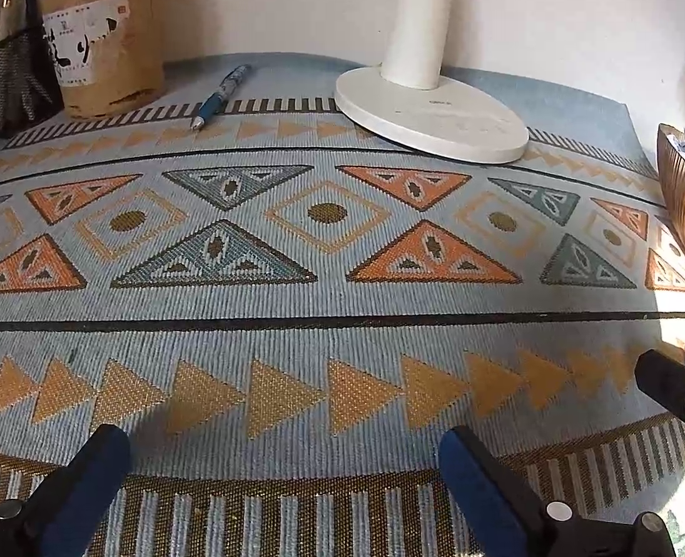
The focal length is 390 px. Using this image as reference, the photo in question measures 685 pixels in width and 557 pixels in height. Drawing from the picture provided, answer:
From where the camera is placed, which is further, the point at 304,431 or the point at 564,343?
the point at 564,343

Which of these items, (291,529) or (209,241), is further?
(209,241)

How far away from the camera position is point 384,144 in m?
0.25

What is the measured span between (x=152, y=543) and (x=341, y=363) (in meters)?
0.09

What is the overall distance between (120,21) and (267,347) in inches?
10.59

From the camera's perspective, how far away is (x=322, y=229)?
0.18 meters

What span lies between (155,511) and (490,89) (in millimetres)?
436

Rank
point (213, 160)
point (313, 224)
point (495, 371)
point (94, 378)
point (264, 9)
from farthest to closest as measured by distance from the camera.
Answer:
point (264, 9)
point (213, 160)
point (313, 224)
point (495, 371)
point (94, 378)

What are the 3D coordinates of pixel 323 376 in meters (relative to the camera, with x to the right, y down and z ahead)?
(-0.006, 0.033, 0.128)

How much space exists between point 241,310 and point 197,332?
19 mm

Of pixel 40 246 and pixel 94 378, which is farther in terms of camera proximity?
pixel 40 246

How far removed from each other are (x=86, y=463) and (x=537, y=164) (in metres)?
0.33

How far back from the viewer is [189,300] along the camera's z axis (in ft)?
0.47

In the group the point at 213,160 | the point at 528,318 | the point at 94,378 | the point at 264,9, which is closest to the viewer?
the point at 94,378

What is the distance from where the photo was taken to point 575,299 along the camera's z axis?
0.17 meters

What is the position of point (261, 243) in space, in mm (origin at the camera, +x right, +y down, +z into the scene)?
(-36, -16, 168)

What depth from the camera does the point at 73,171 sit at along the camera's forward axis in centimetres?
20.0

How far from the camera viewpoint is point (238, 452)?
10.6 cm

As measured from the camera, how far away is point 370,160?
0.749ft

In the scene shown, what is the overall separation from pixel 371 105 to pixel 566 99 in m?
0.29

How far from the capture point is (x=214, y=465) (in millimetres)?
102

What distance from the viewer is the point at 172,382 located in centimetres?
11.8

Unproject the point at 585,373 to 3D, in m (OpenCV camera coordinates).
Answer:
(0.110, 0.038, 0.144)
